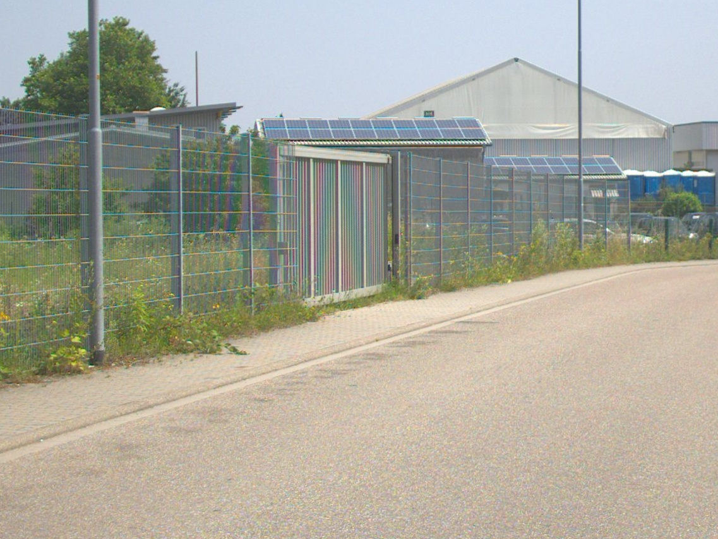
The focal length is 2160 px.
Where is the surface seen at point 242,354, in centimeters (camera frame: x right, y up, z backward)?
(-105, -75, -1951)

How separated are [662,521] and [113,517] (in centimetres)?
262

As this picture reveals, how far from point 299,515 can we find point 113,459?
2.40 m

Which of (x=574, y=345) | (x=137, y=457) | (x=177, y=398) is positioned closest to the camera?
(x=137, y=457)

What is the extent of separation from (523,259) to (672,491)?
28.0 meters

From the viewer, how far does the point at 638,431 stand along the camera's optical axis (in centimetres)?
1412

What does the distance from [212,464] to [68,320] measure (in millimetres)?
5955

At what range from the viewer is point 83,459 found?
1238cm

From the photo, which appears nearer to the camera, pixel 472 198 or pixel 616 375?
pixel 616 375

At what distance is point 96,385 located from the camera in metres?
16.5

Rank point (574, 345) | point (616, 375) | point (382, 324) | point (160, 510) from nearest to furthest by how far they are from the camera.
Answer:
point (160, 510) → point (616, 375) → point (574, 345) → point (382, 324)

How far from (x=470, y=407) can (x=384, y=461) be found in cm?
320

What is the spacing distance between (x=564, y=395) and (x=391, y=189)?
14.4m

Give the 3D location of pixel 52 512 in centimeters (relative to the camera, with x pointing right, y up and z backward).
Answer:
(-145, -114, -1032)

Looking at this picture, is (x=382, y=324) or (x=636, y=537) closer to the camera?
(x=636, y=537)

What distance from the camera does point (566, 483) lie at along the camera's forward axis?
11.5m

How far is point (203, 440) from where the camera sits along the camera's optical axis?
13270mm

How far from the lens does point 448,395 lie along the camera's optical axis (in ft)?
53.7

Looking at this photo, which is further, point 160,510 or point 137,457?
point 137,457

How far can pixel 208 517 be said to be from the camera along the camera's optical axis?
1019 centimetres

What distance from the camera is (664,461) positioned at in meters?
12.6

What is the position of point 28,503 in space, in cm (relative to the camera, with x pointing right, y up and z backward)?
(-161, -113, -1068)

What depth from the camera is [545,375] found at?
60.2 ft
